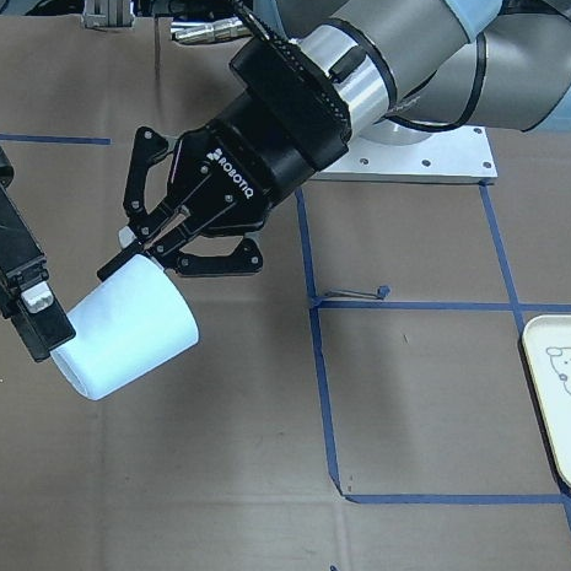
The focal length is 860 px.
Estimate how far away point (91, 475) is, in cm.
86.6
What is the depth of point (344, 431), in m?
0.906
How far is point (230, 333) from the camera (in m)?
0.956
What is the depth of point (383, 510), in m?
0.864
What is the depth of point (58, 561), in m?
0.823
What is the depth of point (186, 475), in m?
0.871
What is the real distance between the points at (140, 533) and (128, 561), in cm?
3.0
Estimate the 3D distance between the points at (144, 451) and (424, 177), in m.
0.521
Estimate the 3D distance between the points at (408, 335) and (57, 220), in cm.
43.1
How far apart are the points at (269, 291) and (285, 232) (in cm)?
9.0
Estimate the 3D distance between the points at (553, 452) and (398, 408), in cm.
16.5
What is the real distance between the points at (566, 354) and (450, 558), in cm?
29.3
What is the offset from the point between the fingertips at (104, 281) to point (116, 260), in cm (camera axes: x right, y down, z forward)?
0.8, -1.3, -1.1
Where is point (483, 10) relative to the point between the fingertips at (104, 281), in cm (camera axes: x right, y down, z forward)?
25.5, -18.0, -2.1
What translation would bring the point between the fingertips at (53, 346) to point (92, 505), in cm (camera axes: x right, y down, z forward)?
0.2, 15.0, 27.7
